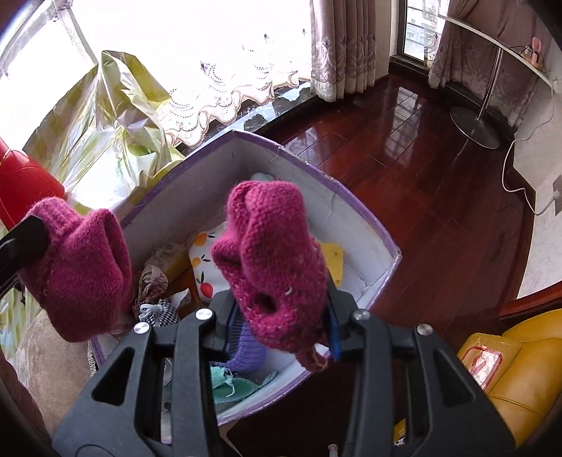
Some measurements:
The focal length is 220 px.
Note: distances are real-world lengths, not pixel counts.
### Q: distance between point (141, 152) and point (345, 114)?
1.159 m

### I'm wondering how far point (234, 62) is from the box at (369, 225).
0.956 m

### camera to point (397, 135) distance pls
0.982 m

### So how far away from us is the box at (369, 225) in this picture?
0.178 m

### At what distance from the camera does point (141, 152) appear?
0.223 m

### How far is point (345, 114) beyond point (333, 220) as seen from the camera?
0.878 m

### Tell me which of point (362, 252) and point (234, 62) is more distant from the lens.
point (234, 62)

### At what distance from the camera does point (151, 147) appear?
0.233 m

